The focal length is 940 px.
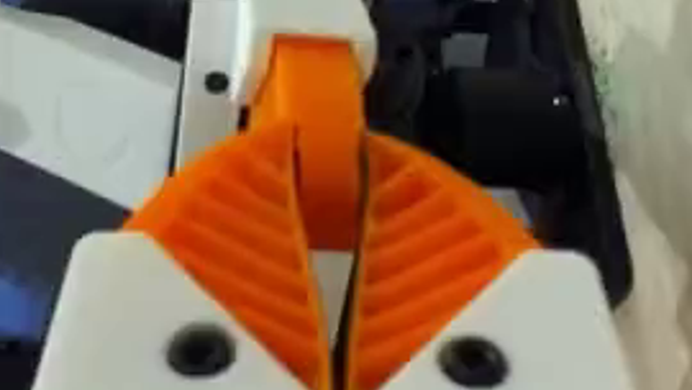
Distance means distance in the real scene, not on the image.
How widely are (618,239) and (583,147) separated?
49 millimetres

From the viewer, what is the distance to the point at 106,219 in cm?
229.6

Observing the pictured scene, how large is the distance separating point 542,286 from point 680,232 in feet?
0.810

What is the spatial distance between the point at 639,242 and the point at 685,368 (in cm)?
6.1

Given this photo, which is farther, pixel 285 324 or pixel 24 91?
pixel 24 91

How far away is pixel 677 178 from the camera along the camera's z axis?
15.02 inches

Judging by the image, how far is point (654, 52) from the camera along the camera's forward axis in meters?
0.403

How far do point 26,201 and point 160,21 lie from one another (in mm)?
2025

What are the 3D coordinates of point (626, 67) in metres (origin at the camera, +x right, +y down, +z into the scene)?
(0.129, -0.059, 0.433)

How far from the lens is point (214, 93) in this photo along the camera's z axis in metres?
0.293

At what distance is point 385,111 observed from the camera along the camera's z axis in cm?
41.0

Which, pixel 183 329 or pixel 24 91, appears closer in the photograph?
pixel 183 329

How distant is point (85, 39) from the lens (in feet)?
1.087

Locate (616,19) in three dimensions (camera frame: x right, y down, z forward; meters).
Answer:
(0.128, -0.084, 0.443)

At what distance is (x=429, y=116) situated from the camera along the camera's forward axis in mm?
461

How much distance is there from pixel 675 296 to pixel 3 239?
6.861ft

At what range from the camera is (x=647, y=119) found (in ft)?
1.349

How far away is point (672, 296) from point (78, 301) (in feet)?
0.976

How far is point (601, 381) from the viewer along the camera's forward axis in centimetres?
13.9

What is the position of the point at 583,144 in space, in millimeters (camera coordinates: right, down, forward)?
(113, -25, 452)
